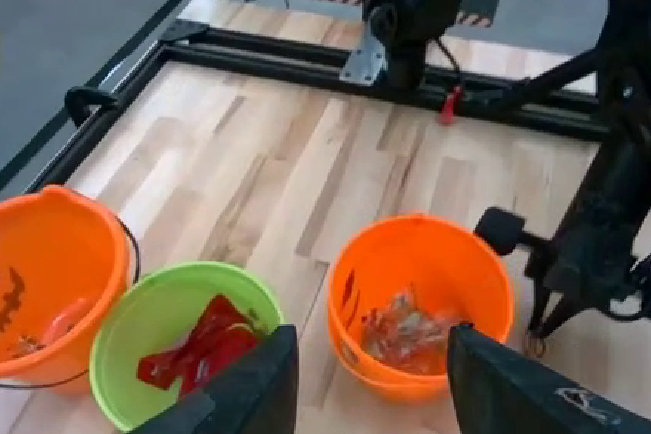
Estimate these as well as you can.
Along the approach direction, how far is the green bucket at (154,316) past the fingertips?
1: 27.6 cm 2: 16.4 cm
1

What side-to-side motion aligns the claw with the green bucket?
1: left 16.4 cm 2: right 16.4 cm
1

